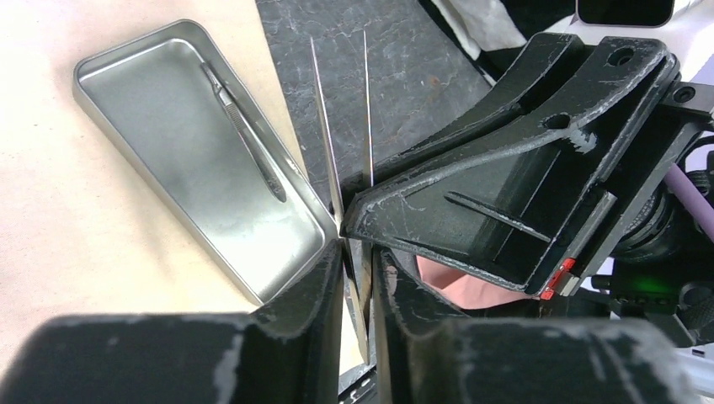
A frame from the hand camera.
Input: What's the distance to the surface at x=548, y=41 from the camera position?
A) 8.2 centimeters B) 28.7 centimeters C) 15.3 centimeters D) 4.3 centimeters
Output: C
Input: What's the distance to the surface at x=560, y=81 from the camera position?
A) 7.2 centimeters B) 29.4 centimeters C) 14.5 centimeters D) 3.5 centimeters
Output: C
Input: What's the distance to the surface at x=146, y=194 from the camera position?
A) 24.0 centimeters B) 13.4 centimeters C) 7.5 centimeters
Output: A
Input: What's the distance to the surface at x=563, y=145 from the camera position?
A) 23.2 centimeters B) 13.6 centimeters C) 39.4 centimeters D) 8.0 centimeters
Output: B
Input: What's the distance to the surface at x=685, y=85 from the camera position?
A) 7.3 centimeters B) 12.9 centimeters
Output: B
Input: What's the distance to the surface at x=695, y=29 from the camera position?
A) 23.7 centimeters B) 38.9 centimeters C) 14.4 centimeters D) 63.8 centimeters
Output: C
